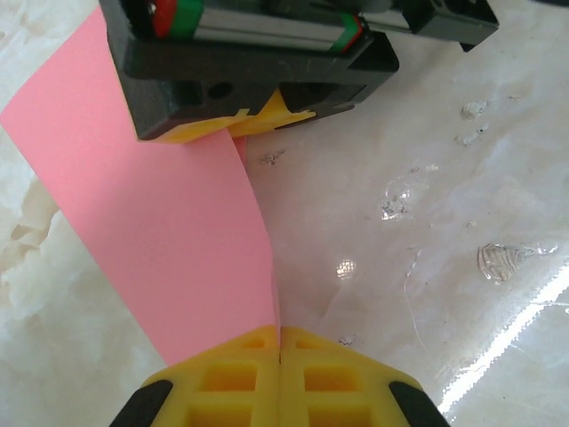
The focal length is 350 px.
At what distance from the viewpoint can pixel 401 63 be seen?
14.0cm

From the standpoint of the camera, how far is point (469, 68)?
0.437 ft

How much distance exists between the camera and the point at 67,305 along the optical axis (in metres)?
0.174

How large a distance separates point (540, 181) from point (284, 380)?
119 millimetres

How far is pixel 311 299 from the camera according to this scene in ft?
0.467

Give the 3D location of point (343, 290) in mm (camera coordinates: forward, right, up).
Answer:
(140, 26, -29)

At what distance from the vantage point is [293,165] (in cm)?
14.9

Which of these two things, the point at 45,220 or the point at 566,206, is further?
the point at 45,220

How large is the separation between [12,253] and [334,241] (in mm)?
170

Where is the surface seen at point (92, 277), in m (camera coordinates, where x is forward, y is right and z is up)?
(0.171, -0.091, -0.030)

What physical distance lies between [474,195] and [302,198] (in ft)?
0.214

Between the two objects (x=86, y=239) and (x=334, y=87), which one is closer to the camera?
(x=334, y=87)

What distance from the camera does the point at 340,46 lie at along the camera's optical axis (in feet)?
0.274

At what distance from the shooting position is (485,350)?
0.410 feet

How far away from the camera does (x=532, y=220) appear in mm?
124

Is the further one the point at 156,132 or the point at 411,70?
the point at 411,70

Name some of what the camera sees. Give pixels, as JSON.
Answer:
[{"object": "paper", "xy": [179, 231]}]

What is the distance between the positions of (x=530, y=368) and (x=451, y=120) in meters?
0.093
